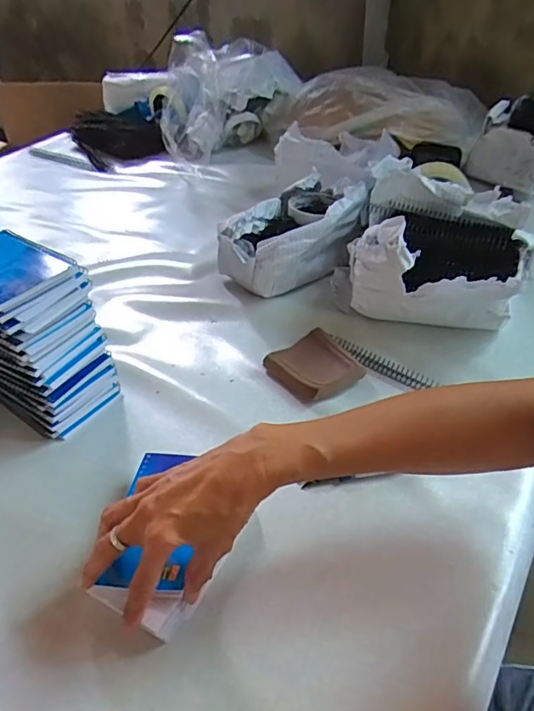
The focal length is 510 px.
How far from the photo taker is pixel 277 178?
956 millimetres

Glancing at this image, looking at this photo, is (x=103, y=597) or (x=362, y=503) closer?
(x=103, y=597)

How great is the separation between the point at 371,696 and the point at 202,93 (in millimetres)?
1073

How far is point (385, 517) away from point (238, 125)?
3.184 feet

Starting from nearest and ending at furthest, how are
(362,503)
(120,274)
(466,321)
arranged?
(362,503) < (466,321) < (120,274)

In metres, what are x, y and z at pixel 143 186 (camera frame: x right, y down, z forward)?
(-0.256, -0.352, 1.064)

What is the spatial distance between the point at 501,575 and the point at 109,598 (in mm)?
307

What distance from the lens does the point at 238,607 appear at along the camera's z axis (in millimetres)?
394

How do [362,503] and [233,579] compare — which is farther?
[362,503]

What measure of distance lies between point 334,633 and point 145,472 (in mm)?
215

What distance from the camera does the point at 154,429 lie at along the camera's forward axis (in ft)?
1.78

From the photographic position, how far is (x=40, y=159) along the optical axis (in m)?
1.23

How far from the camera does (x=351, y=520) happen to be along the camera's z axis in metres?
0.45

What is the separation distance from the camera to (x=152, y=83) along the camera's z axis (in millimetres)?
1228

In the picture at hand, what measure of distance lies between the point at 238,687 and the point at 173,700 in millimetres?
45

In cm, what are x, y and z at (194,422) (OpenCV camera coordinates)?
(-7.8, 7.2, 55.0)

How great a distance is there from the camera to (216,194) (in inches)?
38.95

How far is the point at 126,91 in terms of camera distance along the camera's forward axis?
4.210ft

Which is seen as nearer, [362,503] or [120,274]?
[362,503]

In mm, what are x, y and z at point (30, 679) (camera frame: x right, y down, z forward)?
(-171, 235, 361)

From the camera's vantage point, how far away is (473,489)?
455 millimetres

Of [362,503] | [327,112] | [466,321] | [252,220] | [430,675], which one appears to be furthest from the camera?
[327,112]

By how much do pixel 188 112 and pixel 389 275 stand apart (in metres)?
0.77
